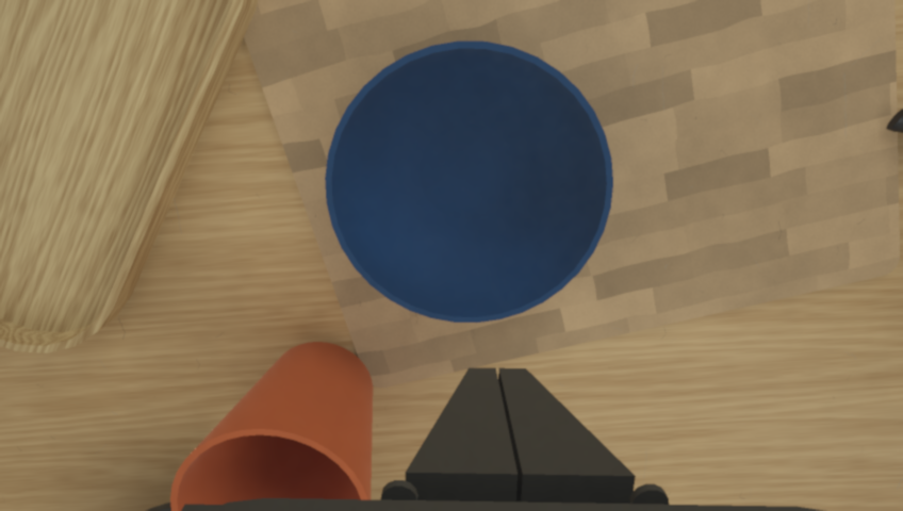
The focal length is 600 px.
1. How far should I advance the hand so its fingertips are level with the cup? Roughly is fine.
About 12 cm.
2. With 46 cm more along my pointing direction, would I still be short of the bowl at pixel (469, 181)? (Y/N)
N.
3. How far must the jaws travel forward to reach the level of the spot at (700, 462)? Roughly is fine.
About 20 cm.
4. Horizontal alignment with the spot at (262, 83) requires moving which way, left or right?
Left.
